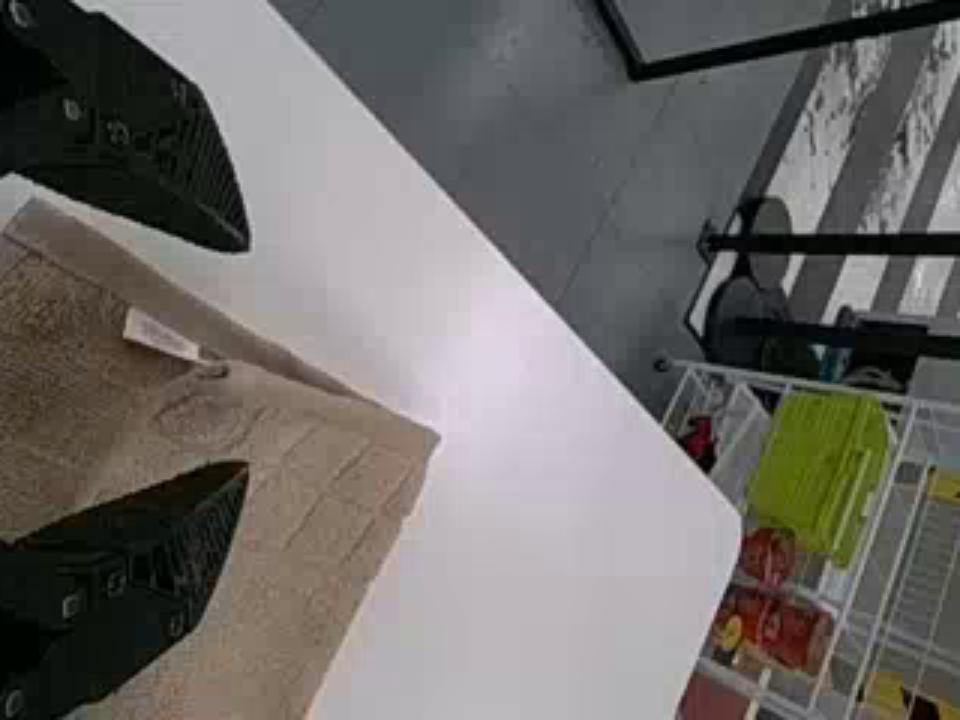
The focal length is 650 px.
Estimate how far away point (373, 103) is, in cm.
117.4
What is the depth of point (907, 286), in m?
3.173
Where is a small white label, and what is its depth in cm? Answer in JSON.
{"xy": [148, 334], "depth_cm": 20.6}
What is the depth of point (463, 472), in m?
0.329
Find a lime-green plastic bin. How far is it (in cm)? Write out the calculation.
Location: (820, 469)
Opposite edges: (797, 535), (845, 396)
Apparent span = sqrt((845 - 797)^2 + (535 - 396)^2) = 147 px
Actual span: about 33.2 cm
Distance = focal length * actual span / apparent span = 650 * 33.2 / 147 = 146.8 cm
